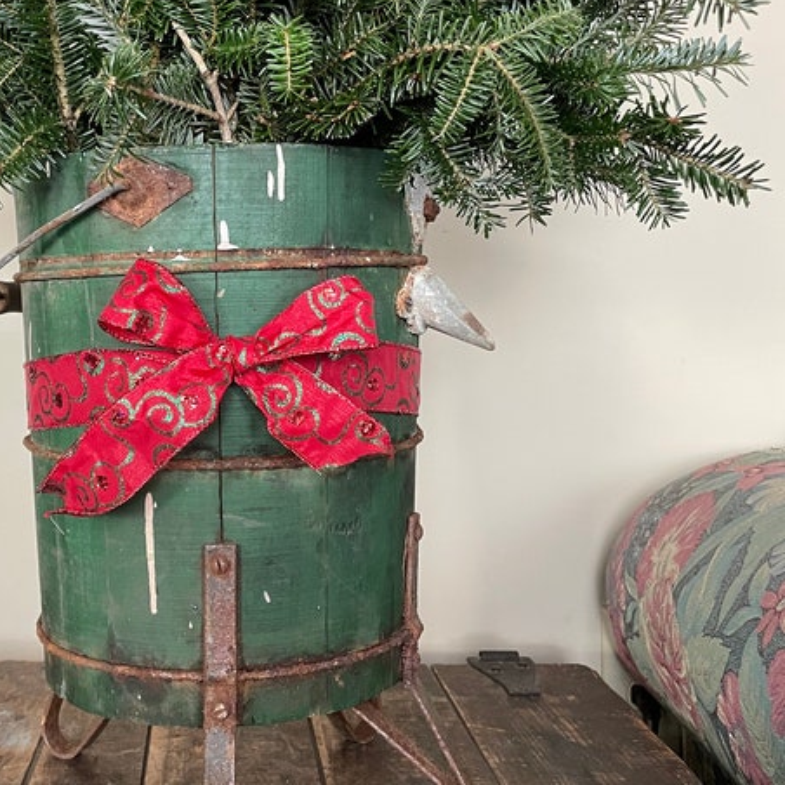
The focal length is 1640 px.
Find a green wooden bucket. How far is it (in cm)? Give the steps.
Pixel: (231, 462)
Opposite edges: (200, 723), (231, 150)
Apparent span = √((231 − 200)² + (723 − 150)²) = 574 px
Actual span ≈ 35.8 cm
Depth = focal length × actual span ÷ apparent span = 1640 × 35.8 ÷ 574 = 102.3 cm
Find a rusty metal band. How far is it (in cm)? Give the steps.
Pixel: (216, 263)
Opposite edges: (14, 277), (424, 259)
Apparent span = √((424 − 14)² + (277 − 259)²) = 410 px
Actual span ≈ 25.6 cm
Depth = focal length × actual span ÷ apparent span = 1640 × 25.6 ÷ 410 = 102.4 cm
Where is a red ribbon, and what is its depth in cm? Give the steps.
Pixel: (207, 377)
Opposite edges: (47, 474), (377, 339)
Apparent span = √((377 − 47)² + (474 − 339)²) = 357 px
Actual span ≈ 21.6 cm
Depth = focal length × actual span ÷ apparent span = 1640 × 21.6 ÷ 357 = 99.2 cm
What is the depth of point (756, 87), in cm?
147.1
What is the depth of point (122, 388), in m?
1.011
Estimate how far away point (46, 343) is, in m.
1.063
